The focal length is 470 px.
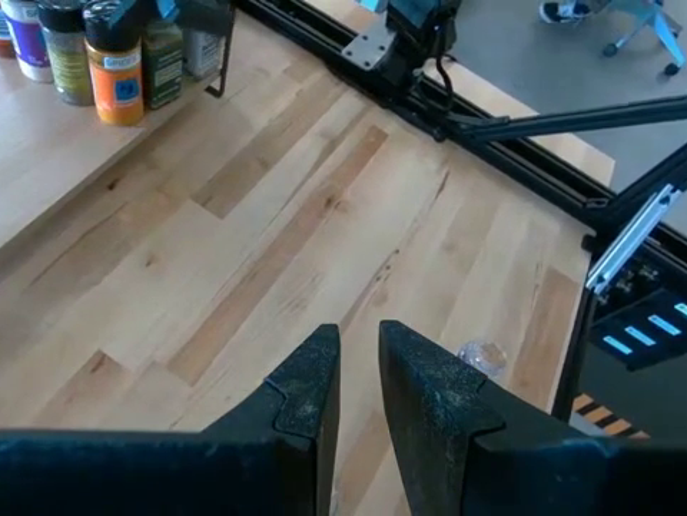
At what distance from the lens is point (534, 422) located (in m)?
0.062

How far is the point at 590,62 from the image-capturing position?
8.683 ft

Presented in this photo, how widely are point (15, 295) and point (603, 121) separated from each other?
2.161 feet

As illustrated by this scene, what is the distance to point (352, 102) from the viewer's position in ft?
2.161

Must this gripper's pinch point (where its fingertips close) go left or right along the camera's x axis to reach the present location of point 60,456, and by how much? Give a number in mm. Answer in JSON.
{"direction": "left", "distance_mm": 24}

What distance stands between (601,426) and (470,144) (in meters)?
1.174

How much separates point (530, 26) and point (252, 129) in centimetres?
264.3

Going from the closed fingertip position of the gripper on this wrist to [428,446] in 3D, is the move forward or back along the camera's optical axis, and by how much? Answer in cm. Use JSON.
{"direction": "back", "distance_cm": 3.7}

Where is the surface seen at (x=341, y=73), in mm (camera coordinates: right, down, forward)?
(-4, -269, 681)

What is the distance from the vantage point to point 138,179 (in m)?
0.488

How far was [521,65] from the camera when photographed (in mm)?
2429

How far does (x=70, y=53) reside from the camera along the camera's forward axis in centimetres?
40.9

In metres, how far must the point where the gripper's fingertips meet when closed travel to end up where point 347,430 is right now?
0.345

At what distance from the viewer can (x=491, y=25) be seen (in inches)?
100.46

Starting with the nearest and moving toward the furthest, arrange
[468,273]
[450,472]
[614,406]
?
[450,472], [468,273], [614,406]

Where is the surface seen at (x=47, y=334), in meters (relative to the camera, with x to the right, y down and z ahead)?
(-0.257, 0.067, 0.383)

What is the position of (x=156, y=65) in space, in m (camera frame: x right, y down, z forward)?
(-0.182, -0.187, 0.438)

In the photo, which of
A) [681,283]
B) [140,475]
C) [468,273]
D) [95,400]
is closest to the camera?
[140,475]

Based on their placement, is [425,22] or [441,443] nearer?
[441,443]

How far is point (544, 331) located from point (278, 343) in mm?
317

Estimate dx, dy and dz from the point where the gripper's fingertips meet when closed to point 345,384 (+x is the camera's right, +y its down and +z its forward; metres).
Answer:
(-0.001, 0.102, 0.337)

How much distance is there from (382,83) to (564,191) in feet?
0.984

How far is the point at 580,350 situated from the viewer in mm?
561

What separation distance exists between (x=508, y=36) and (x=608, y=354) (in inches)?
88.11

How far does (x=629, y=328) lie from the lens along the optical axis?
75.4 cm

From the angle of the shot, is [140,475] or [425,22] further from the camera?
[425,22]

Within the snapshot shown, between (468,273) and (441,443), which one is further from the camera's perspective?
(468,273)
